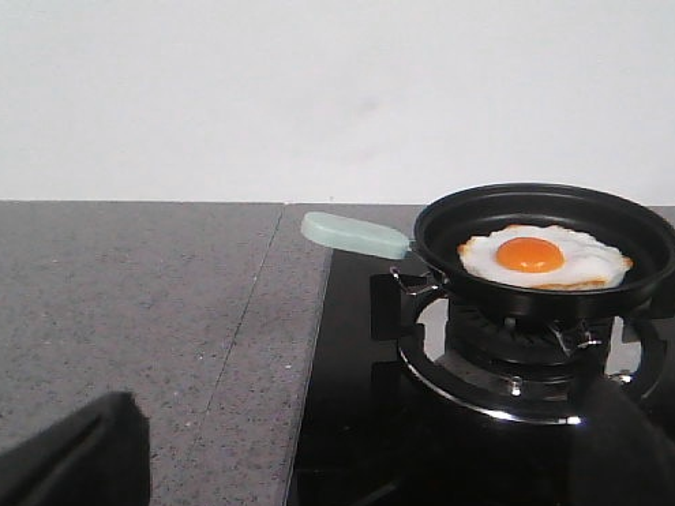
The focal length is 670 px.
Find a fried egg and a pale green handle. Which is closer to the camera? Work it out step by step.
Fried egg: at (552, 258), depth ≈ 42.2 cm
Pale green handle: at (341, 232), depth ≈ 36.5 cm
Depths: 36.5 < 42.2
Closer to the camera: pale green handle
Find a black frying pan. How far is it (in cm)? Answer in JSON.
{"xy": [617, 221], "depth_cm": 47.2}
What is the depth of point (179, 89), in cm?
65.0
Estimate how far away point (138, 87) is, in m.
0.650
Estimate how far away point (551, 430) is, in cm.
39.1
